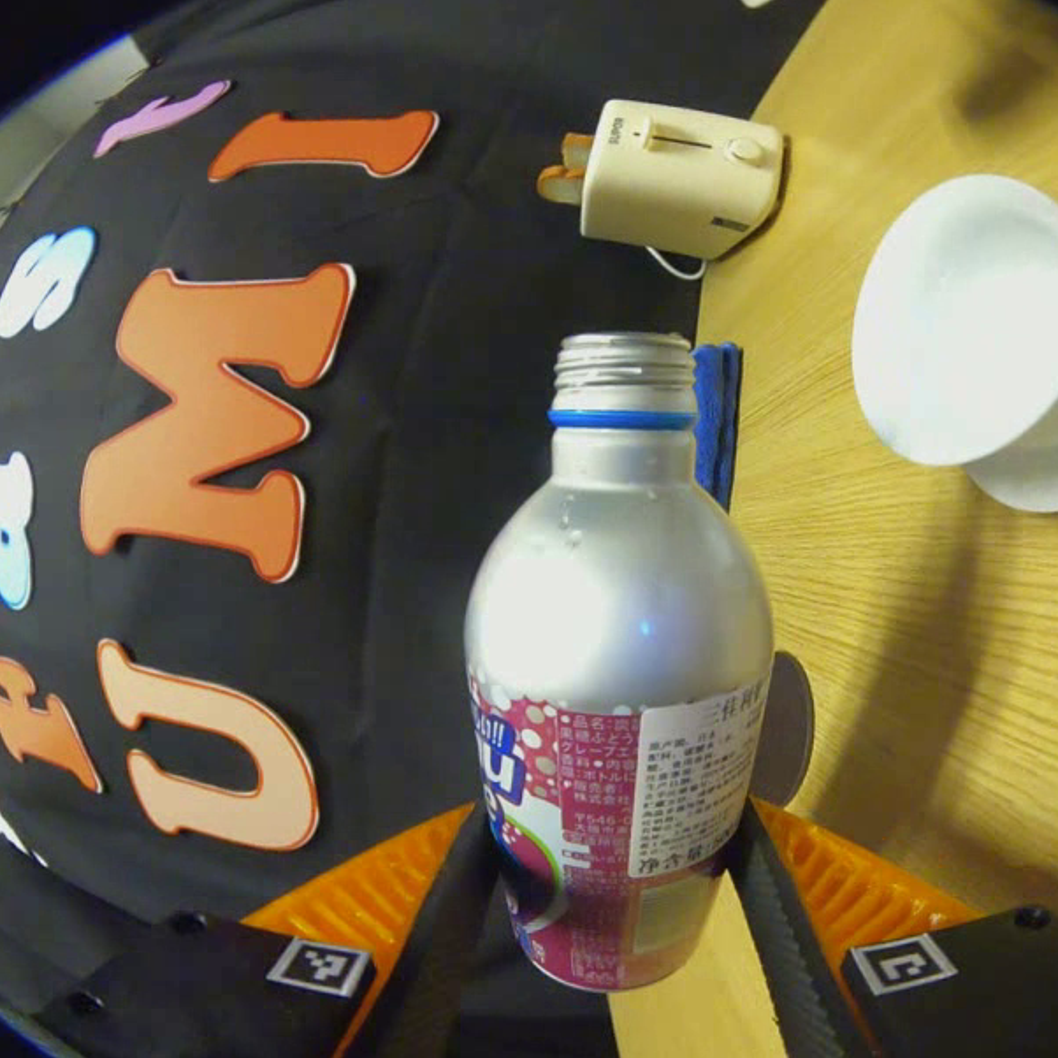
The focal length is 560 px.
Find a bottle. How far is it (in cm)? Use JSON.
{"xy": [621, 614], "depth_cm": 8.8}
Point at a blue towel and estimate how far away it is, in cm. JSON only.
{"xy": [714, 355], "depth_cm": 40.9}
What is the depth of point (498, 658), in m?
0.095
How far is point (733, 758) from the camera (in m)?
0.102
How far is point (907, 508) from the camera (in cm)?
18.4
